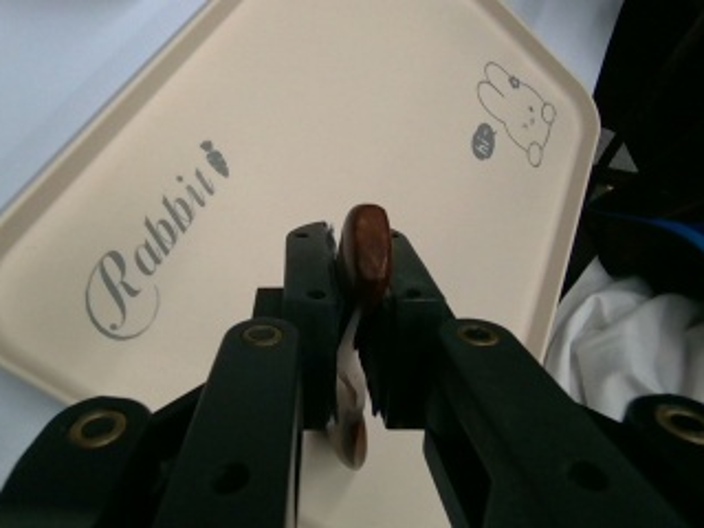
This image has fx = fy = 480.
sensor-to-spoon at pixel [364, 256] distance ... 0.088 m
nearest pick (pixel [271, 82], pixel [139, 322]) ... Pixel [139, 322]
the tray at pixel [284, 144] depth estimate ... 0.248 m
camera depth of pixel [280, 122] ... 0.250 m
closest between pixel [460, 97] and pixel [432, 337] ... Pixel [432, 337]
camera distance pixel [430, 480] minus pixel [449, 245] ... -0.050 m
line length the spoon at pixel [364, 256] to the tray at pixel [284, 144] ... 0.176 m
